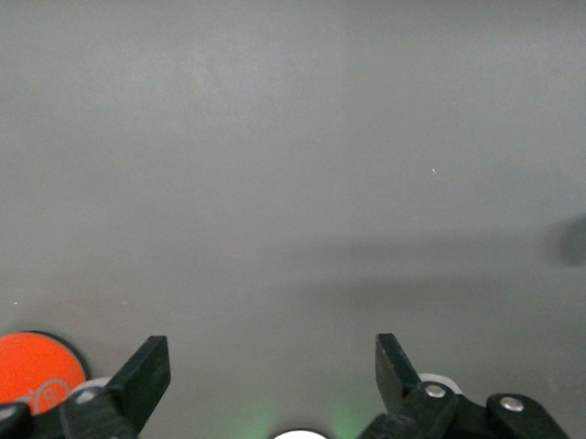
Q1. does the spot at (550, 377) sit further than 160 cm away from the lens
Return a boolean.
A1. false

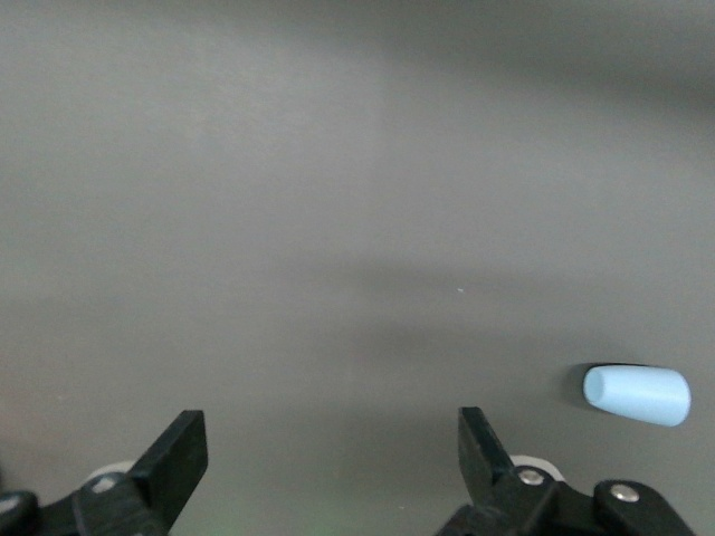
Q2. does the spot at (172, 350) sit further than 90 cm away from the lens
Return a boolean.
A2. false

